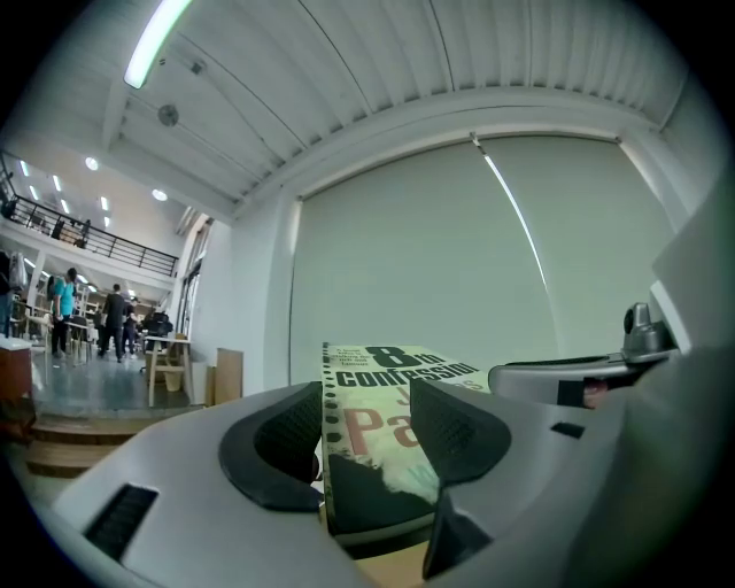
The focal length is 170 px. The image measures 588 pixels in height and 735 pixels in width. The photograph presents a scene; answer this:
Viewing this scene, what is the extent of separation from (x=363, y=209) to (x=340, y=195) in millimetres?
345

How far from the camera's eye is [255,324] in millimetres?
1221

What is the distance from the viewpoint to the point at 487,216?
2.823 ft

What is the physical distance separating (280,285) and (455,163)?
1666 mm

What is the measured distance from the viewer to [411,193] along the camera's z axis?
44.18 inches

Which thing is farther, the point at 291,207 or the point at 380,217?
the point at 291,207

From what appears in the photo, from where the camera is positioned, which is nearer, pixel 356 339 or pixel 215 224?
pixel 356 339

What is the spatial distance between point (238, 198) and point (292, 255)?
4.641 feet

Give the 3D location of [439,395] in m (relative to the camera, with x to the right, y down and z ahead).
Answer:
(0.038, 0.054, 0.080)

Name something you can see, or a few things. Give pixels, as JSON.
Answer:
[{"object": "book", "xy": [371, 395]}]

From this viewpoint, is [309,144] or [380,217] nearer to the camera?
[380,217]

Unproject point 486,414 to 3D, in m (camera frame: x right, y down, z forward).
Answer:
(0.049, 0.050, 0.055)

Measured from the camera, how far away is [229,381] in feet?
4.099

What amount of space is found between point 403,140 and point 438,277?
3.901 ft

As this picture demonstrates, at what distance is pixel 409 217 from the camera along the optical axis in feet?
3.565

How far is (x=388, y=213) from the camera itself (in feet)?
3.824

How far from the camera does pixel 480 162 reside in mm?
937

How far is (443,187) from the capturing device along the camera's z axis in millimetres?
1022
